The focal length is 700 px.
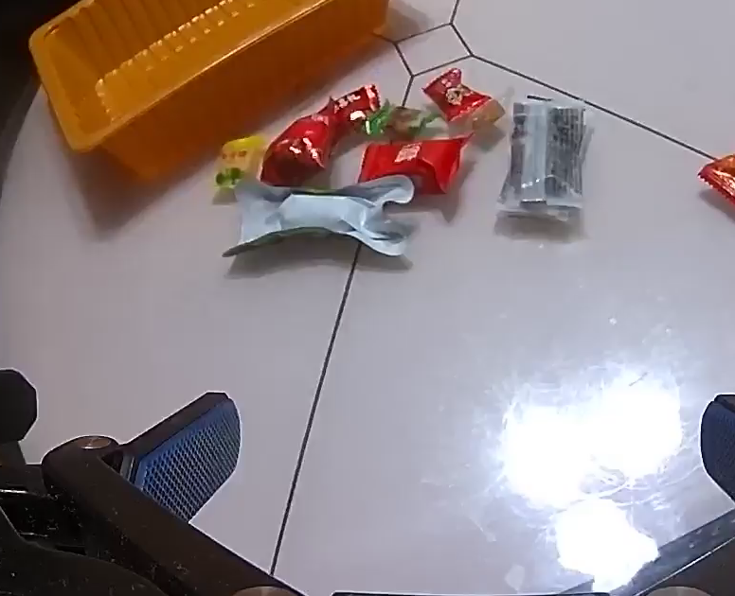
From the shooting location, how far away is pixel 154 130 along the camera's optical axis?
17.85 inches

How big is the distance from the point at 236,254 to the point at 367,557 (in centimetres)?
20.2

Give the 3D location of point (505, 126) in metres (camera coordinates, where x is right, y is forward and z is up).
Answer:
(0.085, 0.430, 0.107)

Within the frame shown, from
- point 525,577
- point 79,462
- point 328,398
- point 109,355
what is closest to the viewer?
point 79,462

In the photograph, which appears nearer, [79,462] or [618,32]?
[79,462]

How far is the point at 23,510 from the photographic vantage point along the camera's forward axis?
0.086 meters

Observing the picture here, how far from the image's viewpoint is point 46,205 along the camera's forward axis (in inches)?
19.99

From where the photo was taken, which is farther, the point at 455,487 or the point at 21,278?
the point at 21,278

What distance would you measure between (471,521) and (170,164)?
32.5cm

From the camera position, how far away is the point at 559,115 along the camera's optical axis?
15.40 inches

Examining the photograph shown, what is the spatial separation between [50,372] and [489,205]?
29.0 cm

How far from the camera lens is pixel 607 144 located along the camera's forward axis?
0.402 meters

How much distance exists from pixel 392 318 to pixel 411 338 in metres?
0.017

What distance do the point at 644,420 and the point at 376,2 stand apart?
13.61 inches

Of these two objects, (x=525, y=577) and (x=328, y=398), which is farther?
(x=328, y=398)

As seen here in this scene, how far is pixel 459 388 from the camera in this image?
1.131 feet

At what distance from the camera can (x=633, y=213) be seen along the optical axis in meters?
0.372

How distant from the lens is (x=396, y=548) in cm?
31.1

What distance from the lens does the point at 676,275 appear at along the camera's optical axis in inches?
13.56

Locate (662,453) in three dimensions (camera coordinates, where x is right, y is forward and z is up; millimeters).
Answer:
(132, 299, -74)

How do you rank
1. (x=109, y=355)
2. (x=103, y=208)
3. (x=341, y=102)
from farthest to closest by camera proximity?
(x=103, y=208), (x=341, y=102), (x=109, y=355)

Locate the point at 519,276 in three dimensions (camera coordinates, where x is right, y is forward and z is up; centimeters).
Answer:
(8.0, 37.0, 1.1)

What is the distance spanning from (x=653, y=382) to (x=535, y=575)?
0.108m
